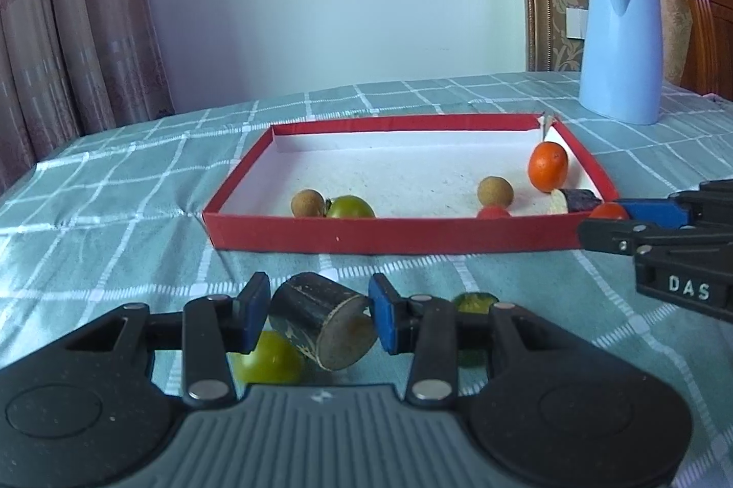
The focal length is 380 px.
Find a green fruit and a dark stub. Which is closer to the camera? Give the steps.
Green fruit: pixel (268, 359), depth ~ 16.6 cm
Dark stub: pixel (324, 327), depth ~ 12.7 cm
Depths: 12.7 < 16.6
Closer: dark stub
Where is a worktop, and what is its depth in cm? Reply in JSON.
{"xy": [92, 223], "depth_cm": 34.7}
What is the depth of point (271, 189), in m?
0.363
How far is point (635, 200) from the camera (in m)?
0.170
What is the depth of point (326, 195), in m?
0.341
